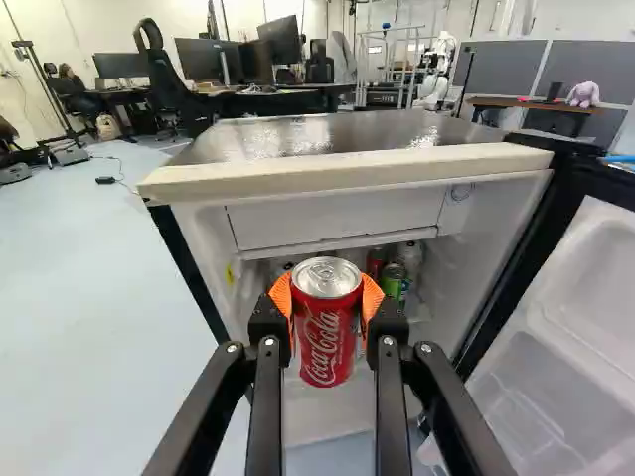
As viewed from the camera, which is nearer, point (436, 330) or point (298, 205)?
point (298, 205)

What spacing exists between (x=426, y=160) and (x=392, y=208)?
123 millimetres

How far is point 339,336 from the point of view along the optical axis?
0.180 m

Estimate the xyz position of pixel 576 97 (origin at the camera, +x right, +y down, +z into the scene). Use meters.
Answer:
(2.285, -1.241, 1.959)

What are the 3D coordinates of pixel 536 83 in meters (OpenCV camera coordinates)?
(2.273, -1.606, 2.368)

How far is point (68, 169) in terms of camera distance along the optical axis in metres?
3.103

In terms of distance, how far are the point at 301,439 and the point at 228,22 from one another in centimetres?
722.8

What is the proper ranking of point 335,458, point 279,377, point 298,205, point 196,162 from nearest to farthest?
point 279,377 < point 196,162 < point 298,205 < point 335,458

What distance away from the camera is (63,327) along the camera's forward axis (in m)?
1.046

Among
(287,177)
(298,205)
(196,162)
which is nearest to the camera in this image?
(287,177)

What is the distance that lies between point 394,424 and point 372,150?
26.2 cm

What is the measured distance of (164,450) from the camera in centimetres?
8.0

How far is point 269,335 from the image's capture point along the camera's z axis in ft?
0.409

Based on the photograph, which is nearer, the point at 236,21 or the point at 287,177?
the point at 287,177

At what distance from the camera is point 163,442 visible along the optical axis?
0.082 metres

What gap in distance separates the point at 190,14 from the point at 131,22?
1.102 meters

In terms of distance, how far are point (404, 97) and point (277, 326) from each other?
20.419ft

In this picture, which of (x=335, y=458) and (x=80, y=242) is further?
(x=80, y=242)

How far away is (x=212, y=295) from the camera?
312 mm

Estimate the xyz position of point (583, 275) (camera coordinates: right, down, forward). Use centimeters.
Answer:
(28.7, 4.0, 23.5)

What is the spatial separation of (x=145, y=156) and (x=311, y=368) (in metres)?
4.176

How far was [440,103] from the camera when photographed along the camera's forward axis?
264.0 cm

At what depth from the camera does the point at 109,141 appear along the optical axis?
4465 mm
